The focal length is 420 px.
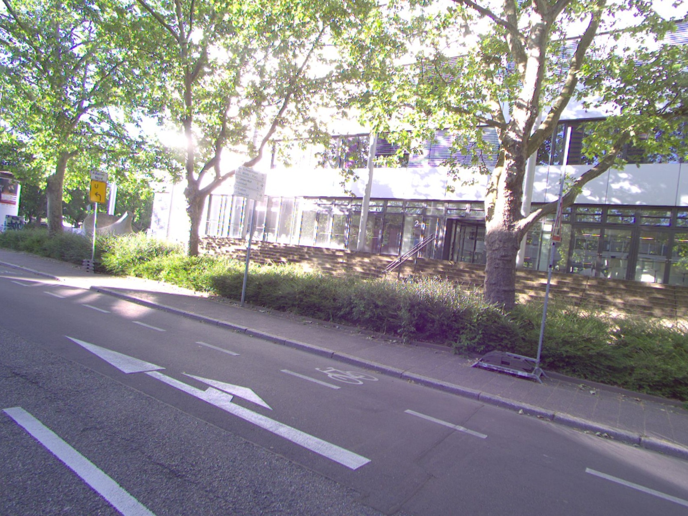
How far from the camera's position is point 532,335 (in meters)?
7.92

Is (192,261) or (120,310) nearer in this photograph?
(120,310)

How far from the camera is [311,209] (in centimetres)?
2844

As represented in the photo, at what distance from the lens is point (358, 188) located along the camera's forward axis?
25.4 meters

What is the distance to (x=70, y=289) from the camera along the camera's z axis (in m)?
12.0

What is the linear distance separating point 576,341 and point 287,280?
758 cm

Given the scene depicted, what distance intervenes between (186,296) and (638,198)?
1791 cm

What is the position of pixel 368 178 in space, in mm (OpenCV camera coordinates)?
(1224, -3680, 20491)

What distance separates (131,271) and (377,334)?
983 cm

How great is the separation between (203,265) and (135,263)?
3.00 m

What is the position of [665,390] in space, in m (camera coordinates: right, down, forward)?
(5.04, 2.00, 6.32)

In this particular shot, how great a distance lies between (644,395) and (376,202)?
24870 mm

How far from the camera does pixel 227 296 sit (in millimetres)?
12236

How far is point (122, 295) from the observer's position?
11.6 m

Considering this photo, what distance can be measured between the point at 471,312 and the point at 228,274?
7349 millimetres

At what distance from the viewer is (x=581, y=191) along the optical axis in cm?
844

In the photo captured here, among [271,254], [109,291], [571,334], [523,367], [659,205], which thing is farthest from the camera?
[271,254]

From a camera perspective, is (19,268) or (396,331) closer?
(396,331)

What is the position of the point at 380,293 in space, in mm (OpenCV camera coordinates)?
(864, 788, 9833)

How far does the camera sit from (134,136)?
22318mm

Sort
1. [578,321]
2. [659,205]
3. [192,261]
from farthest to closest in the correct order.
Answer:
[659,205], [192,261], [578,321]

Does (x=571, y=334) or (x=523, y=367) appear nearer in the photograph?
(x=523, y=367)

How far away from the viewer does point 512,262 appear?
27.6 ft
